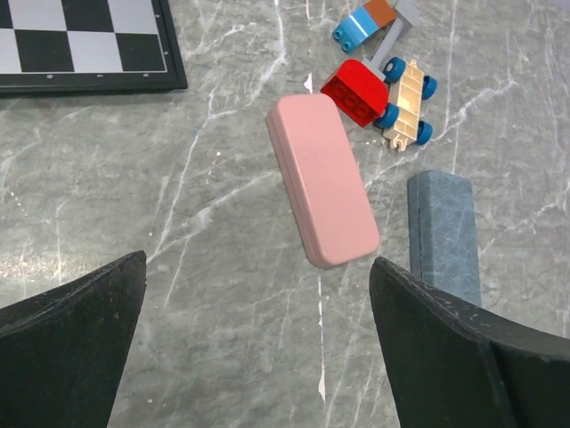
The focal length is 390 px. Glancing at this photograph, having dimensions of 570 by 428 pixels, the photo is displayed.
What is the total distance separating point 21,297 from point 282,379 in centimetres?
21.2

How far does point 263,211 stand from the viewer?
1.169 feet

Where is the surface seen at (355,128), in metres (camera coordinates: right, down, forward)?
(0.078, -0.094, 0.429)

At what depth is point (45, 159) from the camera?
286 millimetres

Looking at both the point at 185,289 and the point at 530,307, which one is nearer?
the point at 185,289

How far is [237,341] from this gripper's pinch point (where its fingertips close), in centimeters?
19.3

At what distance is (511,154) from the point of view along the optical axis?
0.542 m

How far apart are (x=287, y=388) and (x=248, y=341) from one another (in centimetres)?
5.4

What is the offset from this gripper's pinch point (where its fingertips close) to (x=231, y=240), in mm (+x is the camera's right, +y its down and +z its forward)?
(-36, 5, 187)

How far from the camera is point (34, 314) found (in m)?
0.084

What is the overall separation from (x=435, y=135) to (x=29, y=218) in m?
0.441

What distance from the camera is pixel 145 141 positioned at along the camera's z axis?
323 millimetres

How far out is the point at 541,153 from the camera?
57.4cm

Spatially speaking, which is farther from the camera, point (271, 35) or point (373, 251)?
point (271, 35)

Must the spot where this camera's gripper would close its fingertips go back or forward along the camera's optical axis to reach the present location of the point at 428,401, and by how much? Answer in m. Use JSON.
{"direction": "back", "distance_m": 0.055}

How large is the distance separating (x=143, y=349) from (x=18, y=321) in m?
0.228

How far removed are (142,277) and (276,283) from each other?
20.9 cm

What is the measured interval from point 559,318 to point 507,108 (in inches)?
11.67

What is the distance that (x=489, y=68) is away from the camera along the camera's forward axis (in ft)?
1.858

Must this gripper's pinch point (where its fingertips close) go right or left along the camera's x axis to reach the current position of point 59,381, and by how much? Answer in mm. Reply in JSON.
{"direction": "left", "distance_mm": 42}

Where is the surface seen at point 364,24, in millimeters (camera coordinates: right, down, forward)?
(88, -210, 429)

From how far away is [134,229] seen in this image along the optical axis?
303 mm

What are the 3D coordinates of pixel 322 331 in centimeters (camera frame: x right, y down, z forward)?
(3.5, 10.8, 35.5)

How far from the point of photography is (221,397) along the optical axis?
30.3cm

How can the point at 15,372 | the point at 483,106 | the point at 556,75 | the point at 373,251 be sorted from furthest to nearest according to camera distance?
the point at 556,75, the point at 483,106, the point at 373,251, the point at 15,372

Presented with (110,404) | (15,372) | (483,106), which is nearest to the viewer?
(15,372)
